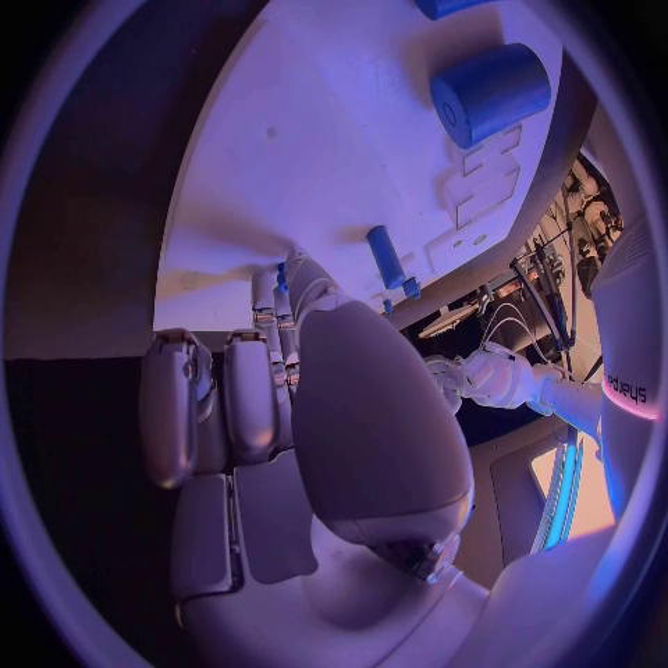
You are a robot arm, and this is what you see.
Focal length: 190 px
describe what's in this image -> A fisheye wrist view shows a grey robot hand reaching over a pale work surface with blue cylinders and small blue pieces on it, with another robot hand and some cables off to the side.
From the peg near x=386, y=256, how far is pixel x=375, y=241 in inches? Reply in plain English. -> ~0.5 inches
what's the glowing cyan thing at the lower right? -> a bright cyan light strip
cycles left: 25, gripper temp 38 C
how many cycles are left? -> There are 25 cycles left.
Which sits in front relative to the camera, pixel x=375, y=241 or pixel x=304, y=160? Reply in plain English. -> Pixel x=304, y=160 is in front.
Could you work out the distance between pixel x=436, y=208 and pixel x=338, y=242 in inches? Reply in plain English. -> Roughly 3.8 inches.
What's the camera depth reading for the peg near x=386, y=256 in inches? Reply in plain English. -> Estimated at 4.9 inches.
